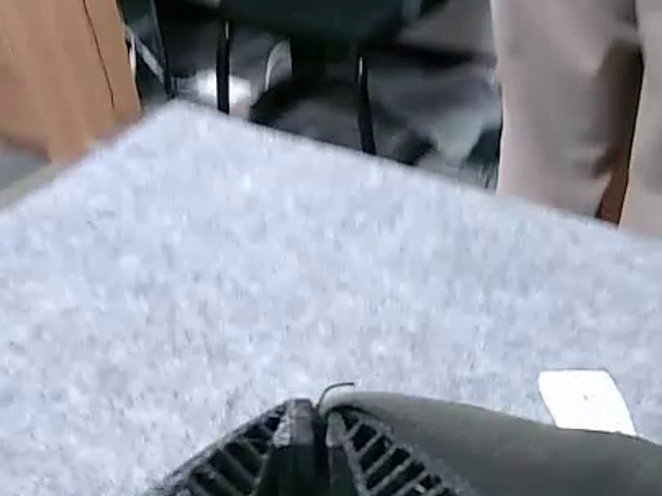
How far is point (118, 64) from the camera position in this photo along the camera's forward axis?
6.010 ft

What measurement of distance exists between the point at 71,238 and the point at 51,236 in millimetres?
15

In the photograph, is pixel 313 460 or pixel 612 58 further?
pixel 612 58

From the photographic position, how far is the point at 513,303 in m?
0.415

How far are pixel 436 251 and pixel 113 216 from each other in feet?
0.737

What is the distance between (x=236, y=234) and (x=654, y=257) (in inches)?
10.19

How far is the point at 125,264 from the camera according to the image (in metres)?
0.479

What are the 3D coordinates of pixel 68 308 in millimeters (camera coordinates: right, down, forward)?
(-157, 36, 450)

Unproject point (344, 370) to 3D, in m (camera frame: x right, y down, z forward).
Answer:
(0.007, 0.064, 0.385)

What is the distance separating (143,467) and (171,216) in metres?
0.209

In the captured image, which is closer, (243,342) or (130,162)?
(243,342)

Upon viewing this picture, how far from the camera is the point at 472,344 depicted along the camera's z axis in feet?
1.288

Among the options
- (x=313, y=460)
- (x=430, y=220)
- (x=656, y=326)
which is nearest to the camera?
(x=313, y=460)

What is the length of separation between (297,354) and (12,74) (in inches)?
60.90

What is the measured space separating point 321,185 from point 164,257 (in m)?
0.124

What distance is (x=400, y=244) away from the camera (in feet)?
1.538

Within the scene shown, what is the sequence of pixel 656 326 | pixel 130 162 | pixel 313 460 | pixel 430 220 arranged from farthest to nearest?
pixel 130 162, pixel 430 220, pixel 656 326, pixel 313 460

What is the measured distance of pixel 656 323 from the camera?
392 millimetres

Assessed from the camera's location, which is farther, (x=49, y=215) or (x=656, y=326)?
(x=49, y=215)

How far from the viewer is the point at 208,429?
0.362m

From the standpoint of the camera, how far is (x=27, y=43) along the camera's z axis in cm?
164.6

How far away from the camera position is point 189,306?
440mm

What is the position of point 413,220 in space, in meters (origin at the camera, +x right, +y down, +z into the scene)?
(0.054, -0.018, 0.489)
